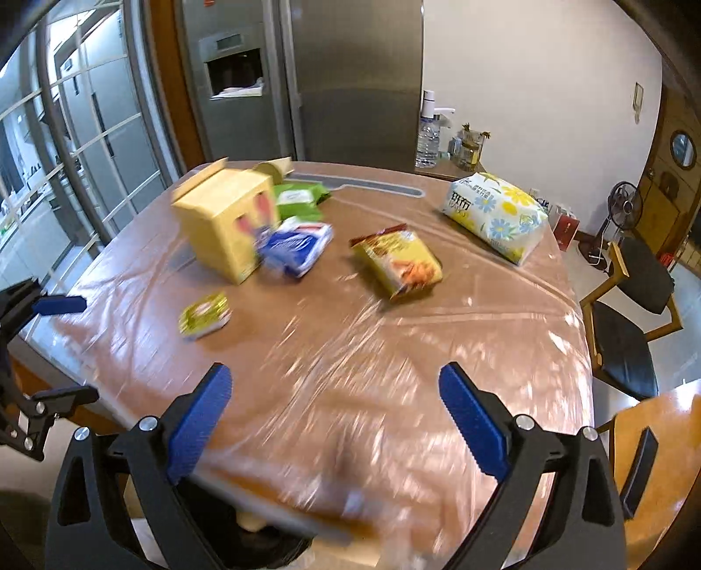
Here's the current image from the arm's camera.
[request] Which has more distance from the camera: the spot at pixel 171,385 or the spot at pixel 471,291?
[reply] spot at pixel 471,291
[request] Report the point-to-point distance between the spot at pixel 471,291 and the spot at pixel 173,135. (Unit: inches) Just the number.
[reply] 52
[request] Can you tell how far the spot at pixel 173,135 is from the camera, in inches? Just the number.
[reply] 36
[request] How much distance separates the camera from the spot at pixel 498,325, in inches? Just the number.
[reply] 8
[request] What distance separates the spot at pixel 171,385 from the spot at pixel 550,411, in inches? Just the number.
[reply] 13
[request] Is the gap between the camera and the spot at pixel 171,182 smaller than 20 inches? True or false?
[reply] False.
[request] Please tell me the depth of the spot at pixel 550,411 as seen from the camera. (Unit: inches) Just the number.
[reply] 6
[request] Estimate, in the real 3D scene, the distance from the spot at pixel 177,379 to the spot at pixel 498,325. (Unit: inches) Just the number.
[reply] 11
